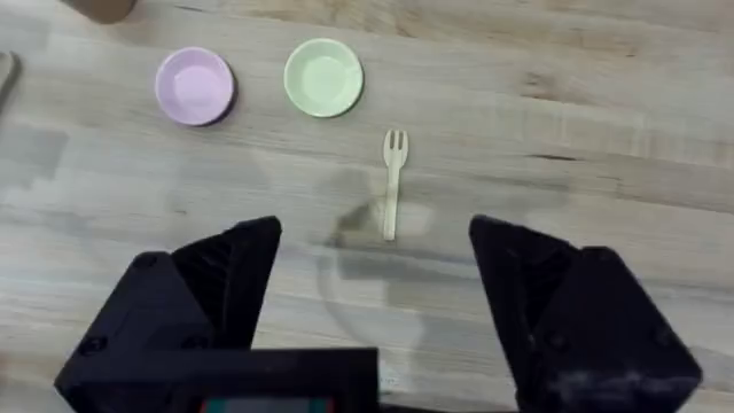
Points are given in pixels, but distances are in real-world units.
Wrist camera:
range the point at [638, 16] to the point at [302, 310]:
0.460 meters
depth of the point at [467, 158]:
0.433 meters
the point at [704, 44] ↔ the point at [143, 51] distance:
0.578 meters
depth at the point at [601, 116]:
0.431 meters
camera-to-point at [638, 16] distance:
0.430 meters
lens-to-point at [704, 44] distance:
0.430 meters
